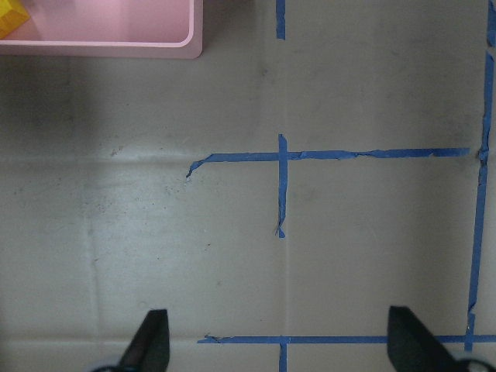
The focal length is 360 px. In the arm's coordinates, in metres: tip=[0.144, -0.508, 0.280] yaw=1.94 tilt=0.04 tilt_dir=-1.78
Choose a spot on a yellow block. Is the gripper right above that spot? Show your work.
Yellow block: at (14, 15)
Where the gripper would land: (268, 214)
Error right in the picture ≈ -0.273 m
Error up in the picture ≈ 0.232 m
Picture right, in the arm's axes = (cos(yaw), sin(yaw)) = (cos(1.94), sin(1.94)) = (-0.361, 0.933)
Picture up, in the arm's axes = (-sin(yaw), cos(yaw)) = (-0.933, -0.361)
Move = error right * picture right + error up * picture up = -0.273 * (-0.361, 0.933) + 0.232 * (-0.933, -0.361) = (-0.118, -0.338) m
Target = tip + move = (0.144, -0.508) + (-0.118, -0.338) = (0.026, -0.846) m
Distance to move = sqrt((-0.118)^2 + (-0.338)^2) = 0.358 m
Lined up (within 0.02 m)? 0.358 >= 0.02, so no
